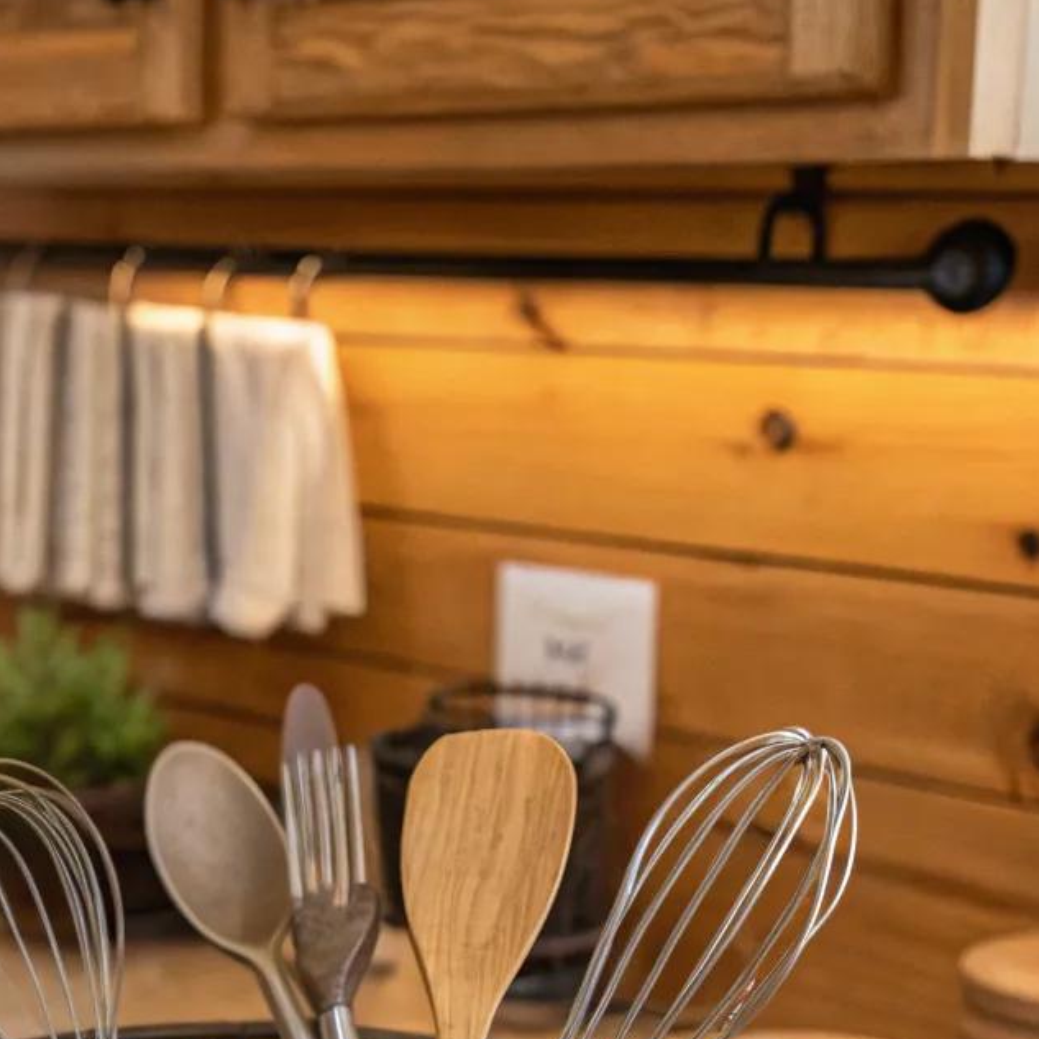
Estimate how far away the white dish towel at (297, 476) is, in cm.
174.0
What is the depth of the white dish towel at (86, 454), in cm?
185.2
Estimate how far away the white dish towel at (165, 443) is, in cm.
179.6
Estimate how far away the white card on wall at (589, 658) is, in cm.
163.8
